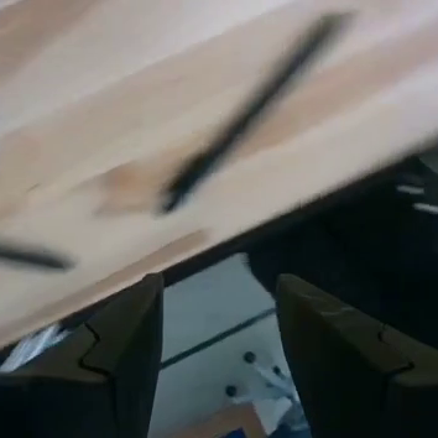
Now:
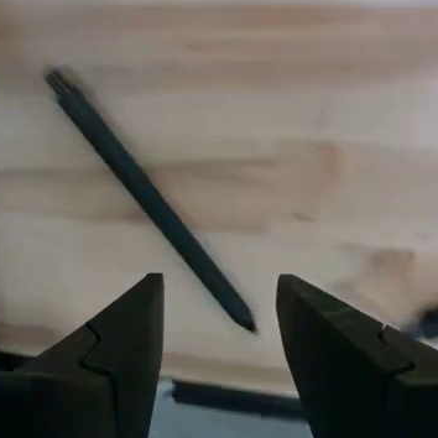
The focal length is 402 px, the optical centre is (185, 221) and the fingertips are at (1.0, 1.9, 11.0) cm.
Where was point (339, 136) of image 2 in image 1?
[22, 121]
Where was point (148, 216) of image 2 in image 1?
out of view
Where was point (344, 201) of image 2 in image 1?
[56, 159]
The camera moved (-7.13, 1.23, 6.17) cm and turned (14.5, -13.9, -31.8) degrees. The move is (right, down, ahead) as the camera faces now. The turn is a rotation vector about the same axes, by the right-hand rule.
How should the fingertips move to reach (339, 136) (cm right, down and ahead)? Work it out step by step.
Match in image 1: (22, 121)
Lens distortion: small
Corrected for the turn = (22, 121) rotated by (-14.5, 13.9, 31.8) degrees = (170, 184)
Disparity in x = 170 - 339 = -169 px
Pixels from centre = 170 - 185 = -15 px
Depth = (focal length × move right - pixels from centre × move ahead) / disparity = (402 × (-7.13) - (-15) × 6.17) / (-169) = (-2866.26 - (-92.55)) / (-169) = -2773.71 / (-169) = 16.4 cm
Right of the camera = (x - centre x) × depth / focal length = (339 - 185) × 16.4 / 402 = 6.3 cm
Down from the camera = (y - centre y) × depth / focal length = (136 - 221) × 16.4 / 402 = -3.5 cm
Offset = (right, down, depth) - fingertips = (6.3, -3.5, 16.4) - (1.0, 1.9, 11.0) = (5.3, -5.4, 5.4) cm
Is that point where the fingertips would close? no
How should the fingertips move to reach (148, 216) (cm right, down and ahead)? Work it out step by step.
Match in image 1: out of view, so can't triangulate
Depth by eye ≈ 18.8 cm
Right of the camera = (x - centre x) × depth / focal length = (148 - 185) × 18.8 / 402 = -1.7 cm
Down from the camera = (y - centre y) × depth / focal length = (216 - 221) × 18.8 / 402 = -0.2 cm
Offset = (right, down, depth) - fingertips = (-1.7, -0.2, 18.8) - (1.0, 1.9, 11.0) = (-2.7, -2.1, 7.8) cm
Is that point where the fingertips would close? no
